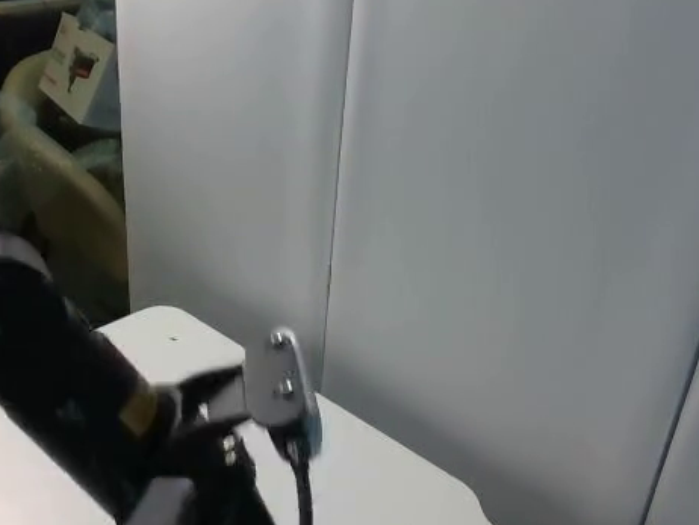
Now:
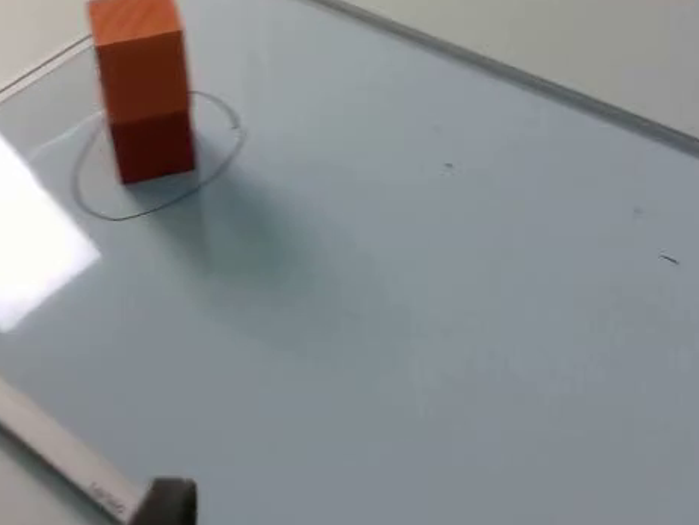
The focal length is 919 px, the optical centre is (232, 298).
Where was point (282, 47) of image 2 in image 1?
out of view
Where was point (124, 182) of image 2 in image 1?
out of view
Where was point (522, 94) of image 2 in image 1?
out of view
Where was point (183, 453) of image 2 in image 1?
out of view
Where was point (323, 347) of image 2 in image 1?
out of view
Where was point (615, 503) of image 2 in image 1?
out of view
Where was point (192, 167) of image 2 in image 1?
out of view
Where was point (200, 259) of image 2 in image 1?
out of view
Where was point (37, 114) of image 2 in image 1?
out of view
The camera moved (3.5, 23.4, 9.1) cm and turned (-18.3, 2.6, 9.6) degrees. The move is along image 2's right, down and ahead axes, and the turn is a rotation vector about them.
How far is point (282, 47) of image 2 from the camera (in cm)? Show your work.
Match in image 1: out of view, so can't triangulate
Depth by eye ≈ 66.3 cm
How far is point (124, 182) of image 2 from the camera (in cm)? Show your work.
Match in image 1: out of view, so can't triangulate
Depth by eye ≈ 57.1 cm
